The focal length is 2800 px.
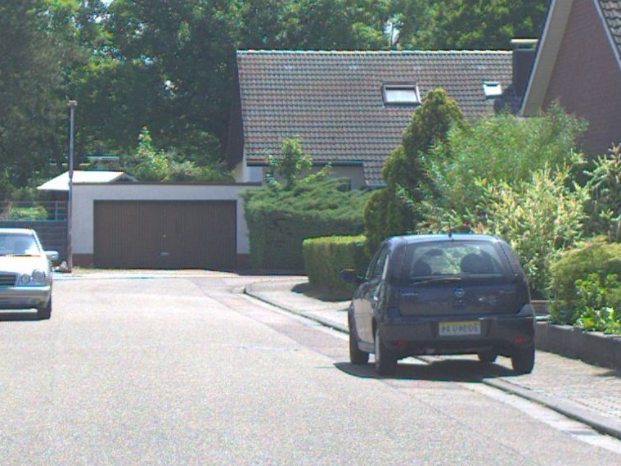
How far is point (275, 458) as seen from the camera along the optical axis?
58.2 feet

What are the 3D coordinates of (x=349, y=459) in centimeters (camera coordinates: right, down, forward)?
(25, 142, 1782)

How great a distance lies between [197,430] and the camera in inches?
781

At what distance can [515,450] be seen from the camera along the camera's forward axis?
18913 millimetres

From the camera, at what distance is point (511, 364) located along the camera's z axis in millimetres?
29653

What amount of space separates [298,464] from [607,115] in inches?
1051

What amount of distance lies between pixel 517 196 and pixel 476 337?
49.6 feet

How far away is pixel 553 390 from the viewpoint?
25353mm

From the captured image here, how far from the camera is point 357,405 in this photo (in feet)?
75.0

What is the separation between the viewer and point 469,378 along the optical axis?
2708cm

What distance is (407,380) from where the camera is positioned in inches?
1049

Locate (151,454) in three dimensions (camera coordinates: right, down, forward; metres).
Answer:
(-1.02, 1.41, 17.97)

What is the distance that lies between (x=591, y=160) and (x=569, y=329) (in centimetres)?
973

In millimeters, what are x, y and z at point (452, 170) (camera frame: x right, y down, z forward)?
(2604, -1135, 51684)

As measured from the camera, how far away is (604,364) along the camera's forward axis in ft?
95.6
